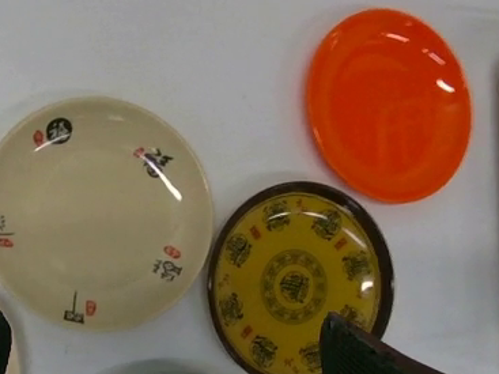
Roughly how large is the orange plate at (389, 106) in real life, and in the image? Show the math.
Actual size: about 14.9 cm
Opposite edges: (358, 14), (419, 197)
Apparent size = sqrt((419 - 358)^2 + (197 - 14)^2) = 193 px
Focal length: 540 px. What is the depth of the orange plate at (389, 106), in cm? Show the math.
Distance from the camera = focal length * actual size / apparent size = 540 * 14.9 / 193 = 41.7 cm
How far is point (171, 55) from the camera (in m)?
0.378
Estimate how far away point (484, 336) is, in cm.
44.9
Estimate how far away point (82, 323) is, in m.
0.348
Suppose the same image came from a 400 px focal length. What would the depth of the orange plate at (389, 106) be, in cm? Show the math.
Distance from the camera = focal length * actual size / apparent size = 400 * 14.9 / 193 = 30.9 cm
